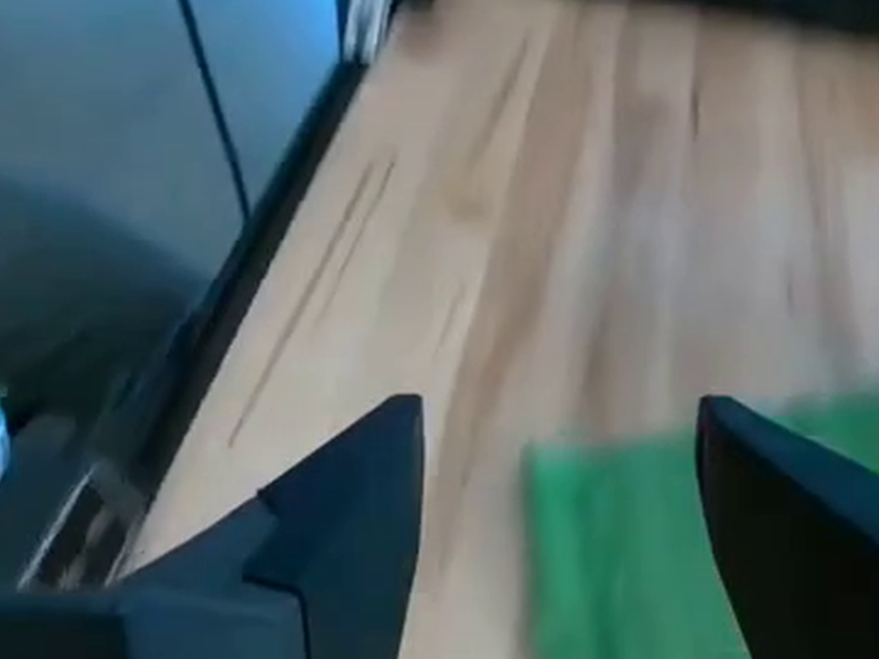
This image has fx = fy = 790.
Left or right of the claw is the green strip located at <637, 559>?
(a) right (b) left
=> a
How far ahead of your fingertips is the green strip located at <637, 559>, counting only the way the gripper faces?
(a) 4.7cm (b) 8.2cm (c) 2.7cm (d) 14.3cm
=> d
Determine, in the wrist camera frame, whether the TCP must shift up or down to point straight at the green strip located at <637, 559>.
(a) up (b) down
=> b
